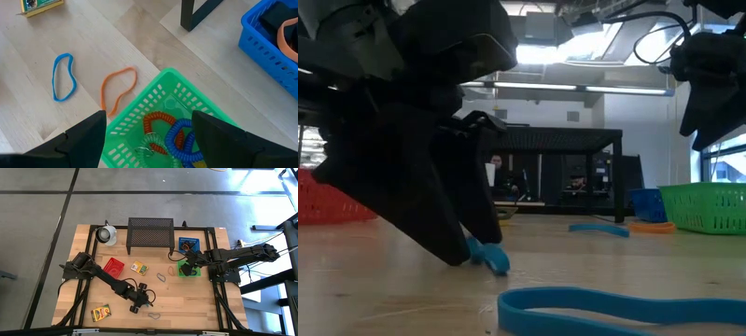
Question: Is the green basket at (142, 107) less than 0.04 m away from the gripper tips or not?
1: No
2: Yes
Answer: 1

